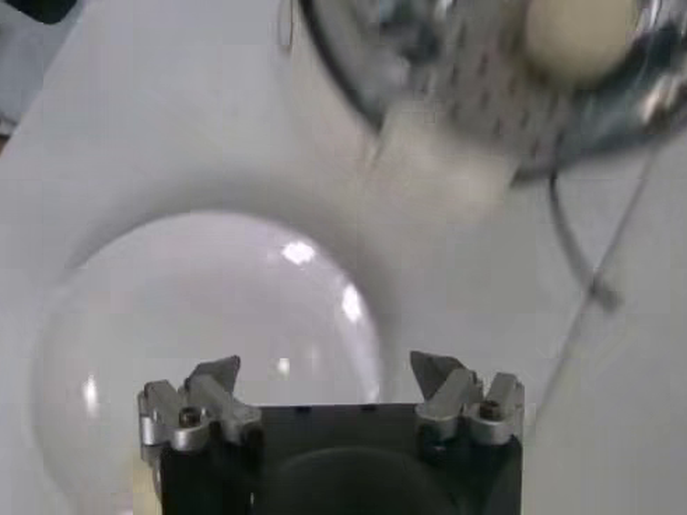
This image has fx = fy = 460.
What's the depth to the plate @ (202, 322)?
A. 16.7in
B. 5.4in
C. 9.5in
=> A
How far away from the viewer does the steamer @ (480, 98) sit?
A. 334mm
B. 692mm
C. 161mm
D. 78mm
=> A
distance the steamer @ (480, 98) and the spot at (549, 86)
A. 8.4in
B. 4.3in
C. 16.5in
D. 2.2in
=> D
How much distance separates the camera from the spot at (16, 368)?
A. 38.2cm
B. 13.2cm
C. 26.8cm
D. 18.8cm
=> A
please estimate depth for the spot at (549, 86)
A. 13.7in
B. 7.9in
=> A
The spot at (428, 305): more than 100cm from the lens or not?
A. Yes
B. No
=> B
